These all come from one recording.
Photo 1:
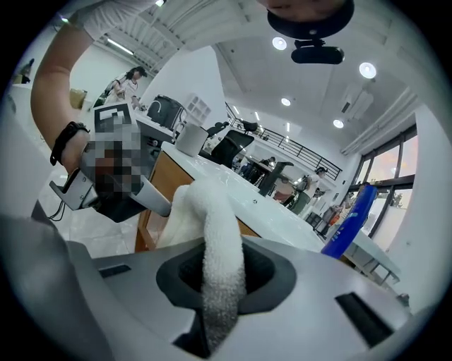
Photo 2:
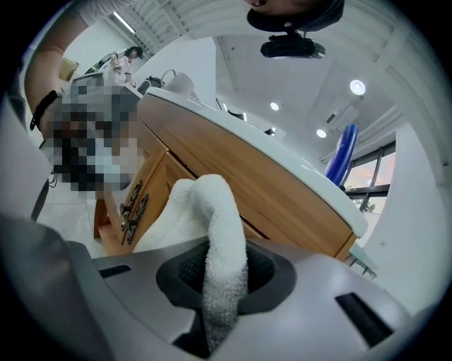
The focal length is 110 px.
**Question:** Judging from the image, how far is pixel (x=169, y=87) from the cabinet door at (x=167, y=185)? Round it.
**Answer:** 0.4m or so.

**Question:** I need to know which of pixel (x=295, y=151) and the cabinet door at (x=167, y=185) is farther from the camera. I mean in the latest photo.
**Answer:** That would be pixel (x=295, y=151).

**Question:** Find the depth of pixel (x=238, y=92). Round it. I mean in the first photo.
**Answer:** 5.2m, roughly.

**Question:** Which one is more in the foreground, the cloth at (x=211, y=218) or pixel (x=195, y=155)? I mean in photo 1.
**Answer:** The nearer one is the cloth at (x=211, y=218).

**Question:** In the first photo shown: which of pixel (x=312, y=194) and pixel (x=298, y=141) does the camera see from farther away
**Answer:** Pixel (x=298, y=141) is deeper.

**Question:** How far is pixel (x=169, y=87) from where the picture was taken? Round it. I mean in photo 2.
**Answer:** Depth: 0.3m.

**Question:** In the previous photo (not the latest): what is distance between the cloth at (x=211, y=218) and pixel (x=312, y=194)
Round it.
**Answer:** Roughly 2.7m.

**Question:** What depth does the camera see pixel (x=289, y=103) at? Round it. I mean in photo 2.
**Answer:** Approximately 4.1m.

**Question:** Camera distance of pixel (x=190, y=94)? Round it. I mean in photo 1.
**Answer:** That's 3.0m.

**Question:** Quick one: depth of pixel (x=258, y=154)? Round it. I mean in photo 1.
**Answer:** 6.1m, roughly.

